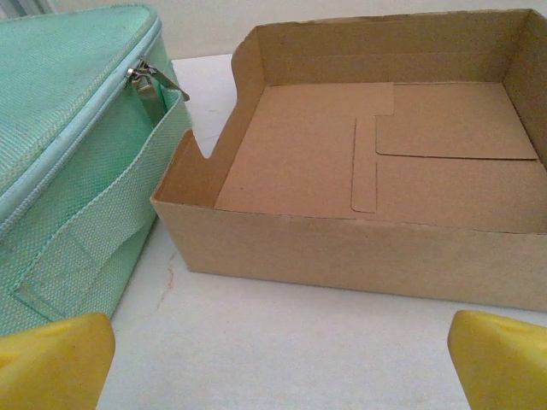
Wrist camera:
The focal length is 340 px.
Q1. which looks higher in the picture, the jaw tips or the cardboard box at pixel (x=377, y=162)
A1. The cardboard box at pixel (x=377, y=162)

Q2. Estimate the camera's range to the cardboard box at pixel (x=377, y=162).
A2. 9.0 inches

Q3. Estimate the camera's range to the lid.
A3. 8.1 inches

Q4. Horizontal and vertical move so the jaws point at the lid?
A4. 5.3 inches to the left and 2.6 inches up

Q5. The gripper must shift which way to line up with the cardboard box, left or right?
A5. Right

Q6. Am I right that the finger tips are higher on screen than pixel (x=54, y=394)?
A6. Yes

